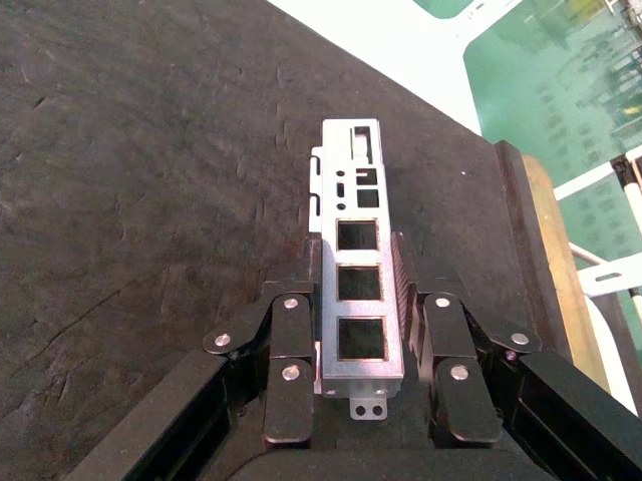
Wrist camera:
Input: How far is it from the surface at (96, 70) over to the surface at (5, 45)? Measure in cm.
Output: ~3.0 cm
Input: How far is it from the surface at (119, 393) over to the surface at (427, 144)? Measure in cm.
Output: ~24.5 cm
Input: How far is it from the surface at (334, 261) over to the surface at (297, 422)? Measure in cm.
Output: ~8.0 cm
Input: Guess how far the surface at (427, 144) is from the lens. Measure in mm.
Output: ~303 mm
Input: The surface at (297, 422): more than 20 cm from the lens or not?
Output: Nope
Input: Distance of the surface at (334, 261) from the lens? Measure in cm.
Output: ~15.8 cm
